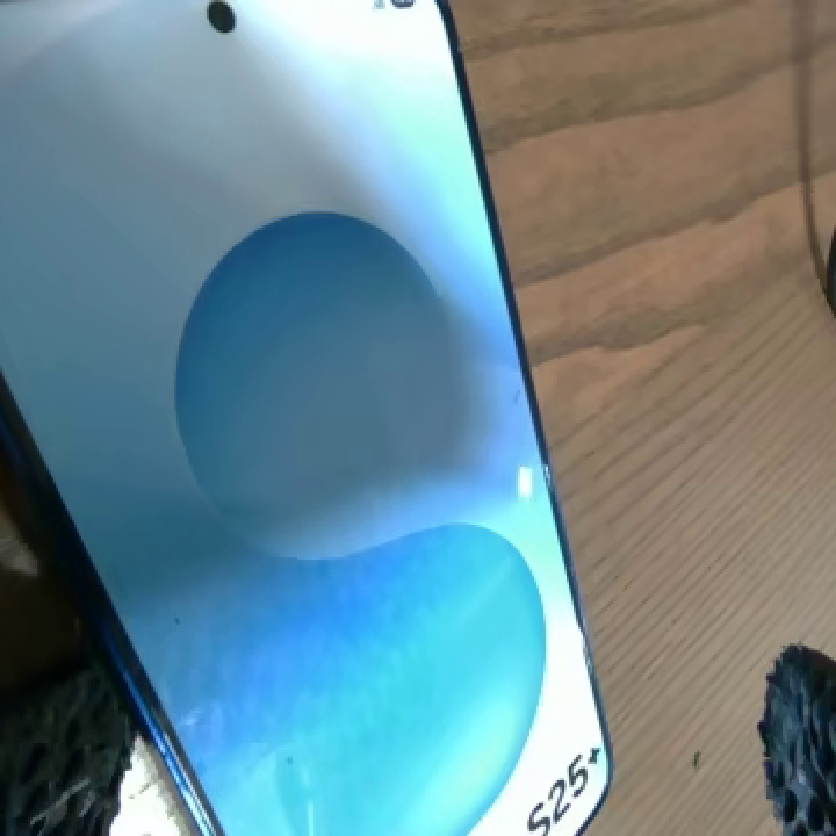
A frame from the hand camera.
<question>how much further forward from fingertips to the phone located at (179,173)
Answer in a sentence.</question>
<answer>Along the tool axis, the phone located at (179,173) sits beyond the tool tip by 1.7 cm.</answer>
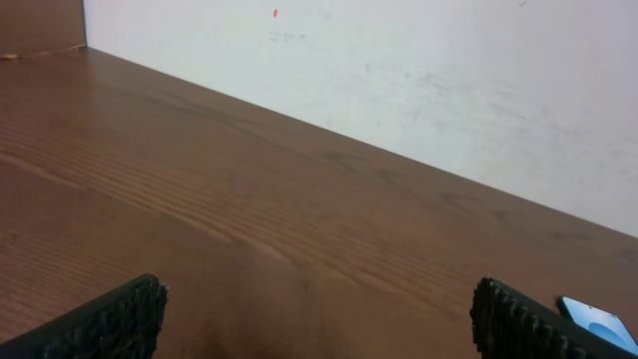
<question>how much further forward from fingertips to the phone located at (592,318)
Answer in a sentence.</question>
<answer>Along the tool axis, the phone located at (592,318) sits beyond the tool tip by 18.9 cm.</answer>
